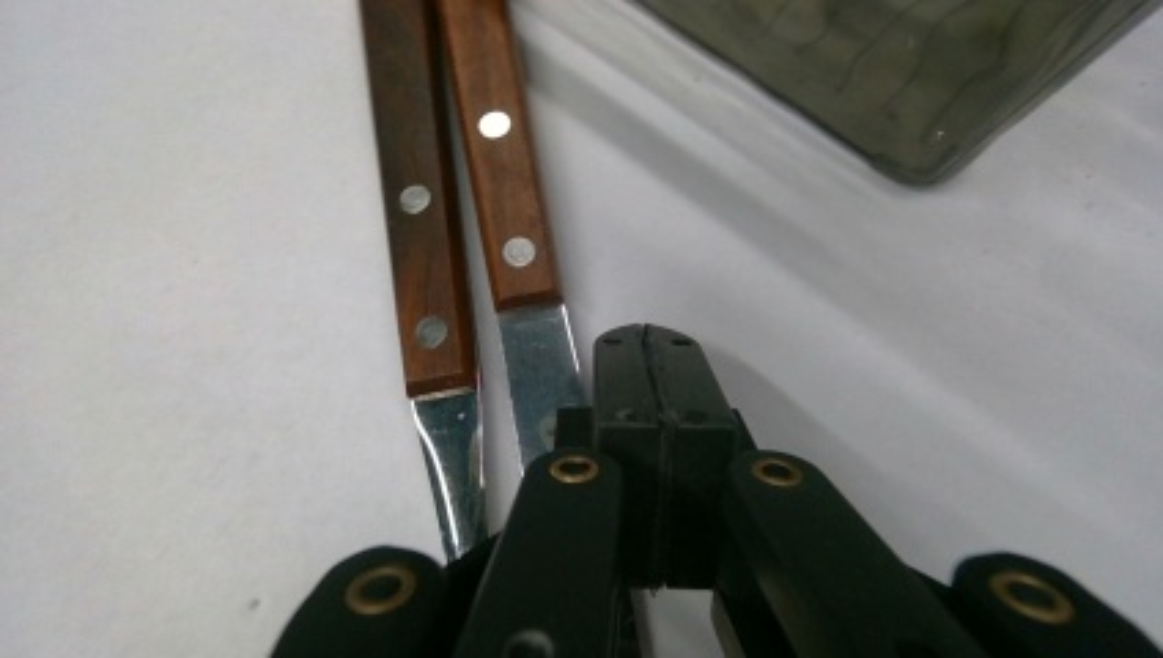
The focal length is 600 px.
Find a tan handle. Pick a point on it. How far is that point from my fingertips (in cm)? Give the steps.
Where the fingertips would meet: at (628, 363), depth ~ 11.2 cm
Tan handle: at (497, 143), depth ~ 11.5 cm
Ahead = object depth - fingertip depth = 11.5 - 11.2 = 0.3 cm
Right of the fingertips ~ -2.5 cm
Down from the fingertips ~ -4.2 cm
Total distance = sqrt(ahead**2 + right**2 + down**2) = sqrt(0.3**2 + (-2.5)**2 + (-4.2)**2) = 4.9 cm
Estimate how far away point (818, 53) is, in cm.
10.5
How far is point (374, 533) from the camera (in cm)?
10.4
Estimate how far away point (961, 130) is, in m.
0.10
